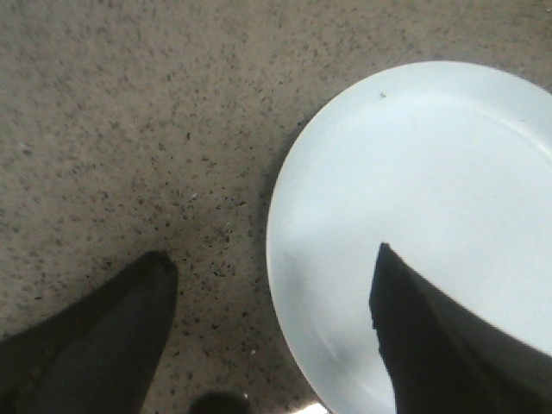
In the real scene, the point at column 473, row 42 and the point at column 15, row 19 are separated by 23.8 cm, point to point.
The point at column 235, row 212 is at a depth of 19.2 cm.
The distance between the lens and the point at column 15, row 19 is 20.2 cm.
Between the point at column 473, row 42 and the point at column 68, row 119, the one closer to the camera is the point at column 68, row 119.
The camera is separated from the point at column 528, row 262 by 20.5 cm.
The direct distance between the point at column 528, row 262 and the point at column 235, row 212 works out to 14.2 cm.
